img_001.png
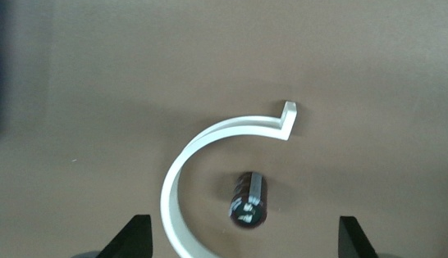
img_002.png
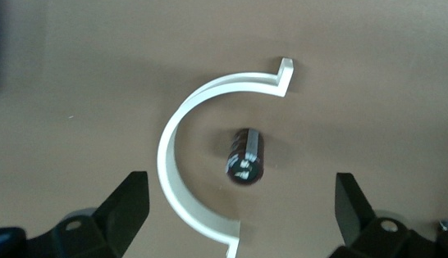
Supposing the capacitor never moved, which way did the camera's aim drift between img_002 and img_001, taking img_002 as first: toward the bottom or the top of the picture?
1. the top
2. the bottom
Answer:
1
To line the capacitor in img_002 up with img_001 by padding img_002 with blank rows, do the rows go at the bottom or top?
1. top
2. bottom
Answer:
1
